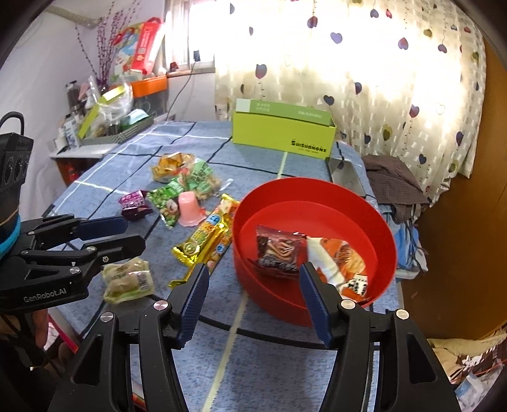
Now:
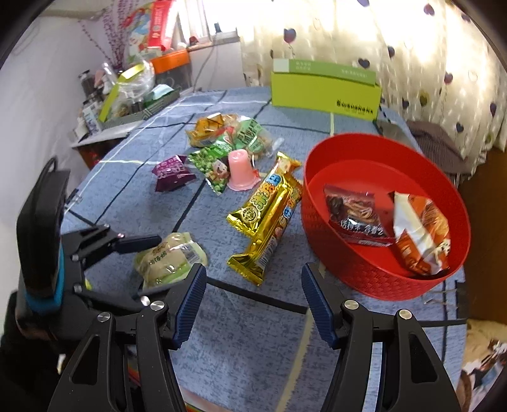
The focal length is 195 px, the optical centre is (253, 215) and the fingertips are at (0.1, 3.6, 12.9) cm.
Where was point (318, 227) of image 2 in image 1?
[241, 262]
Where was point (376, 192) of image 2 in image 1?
[306, 232]
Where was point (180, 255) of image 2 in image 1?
[135, 280]
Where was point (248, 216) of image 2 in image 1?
[189, 250]
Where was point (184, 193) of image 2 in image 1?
[143, 224]
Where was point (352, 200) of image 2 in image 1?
[281, 239]
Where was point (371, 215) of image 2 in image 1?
[291, 253]
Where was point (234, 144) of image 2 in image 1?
[187, 184]
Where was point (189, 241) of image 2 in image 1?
[146, 269]
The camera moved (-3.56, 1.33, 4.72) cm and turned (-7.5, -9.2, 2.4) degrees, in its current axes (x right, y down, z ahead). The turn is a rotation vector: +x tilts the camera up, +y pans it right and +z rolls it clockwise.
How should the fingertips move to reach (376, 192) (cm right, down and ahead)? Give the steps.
Same point in image 1: (306, 232)
Lens distortion: too large to triangulate
Depth ≈ 22.0 cm
Right of the camera ≈ 16.3 cm
Down from the camera ≈ -3.0 cm
From the fingertips = (right, down, depth) - fingertips = (16.3, -3.0, 22.0) - (0.1, 3.6, 12.9) = (16.2, -6.6, 9.1) cm
Would the fingertips close on that exact spot? no
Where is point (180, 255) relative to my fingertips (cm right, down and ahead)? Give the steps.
Same point in image 1: (135, 280)
Lens distortion: too large to triangulate
Depth ≈ 17.5 cm
Right of the camera ≈ -6.9 cm
Down from the camera ≈ 3.8 cm
From the fingertips = (right, down, depth) - fingertips = (-6.9, 3.8, 17.5) - (0.1, 3.6, 12.9) = (-7.0, 0.2, 4.6) cm
Would the fingertips close on that exact spot? no
